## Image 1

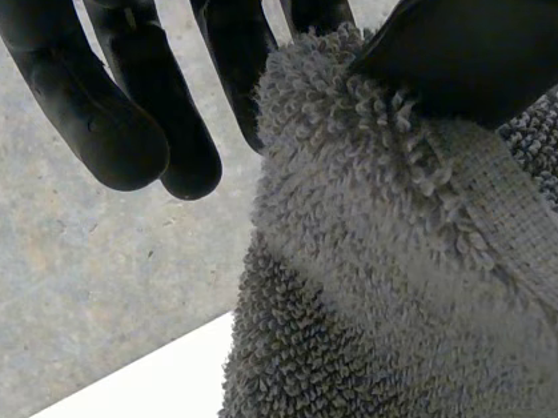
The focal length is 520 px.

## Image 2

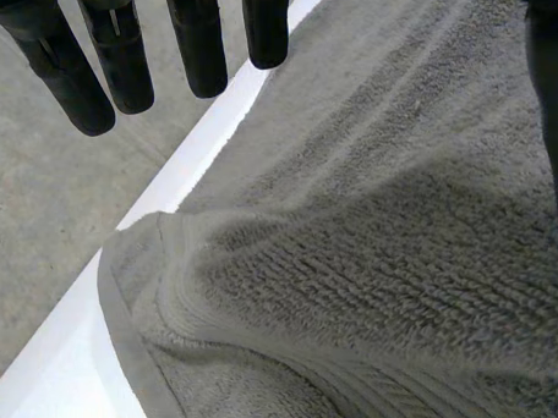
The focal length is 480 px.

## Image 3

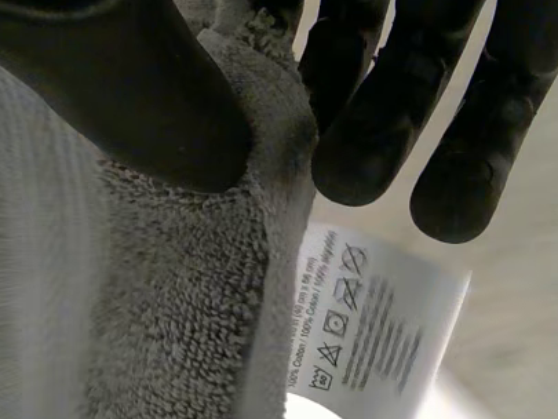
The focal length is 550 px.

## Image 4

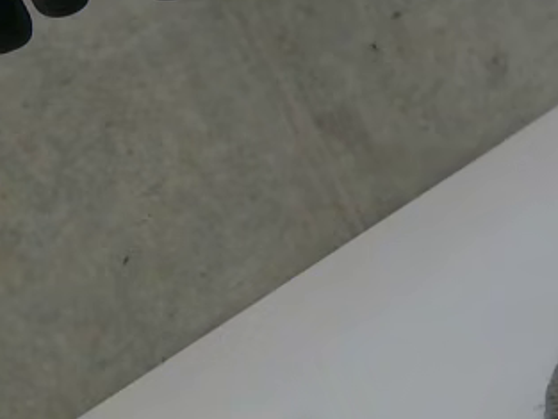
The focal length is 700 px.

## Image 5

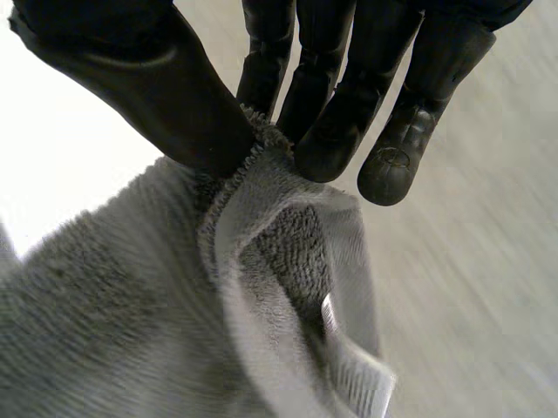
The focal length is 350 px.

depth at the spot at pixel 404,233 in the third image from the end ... 27.2 inches
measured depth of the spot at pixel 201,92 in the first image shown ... 22.6 inches
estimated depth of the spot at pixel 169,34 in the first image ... 22.0 inches
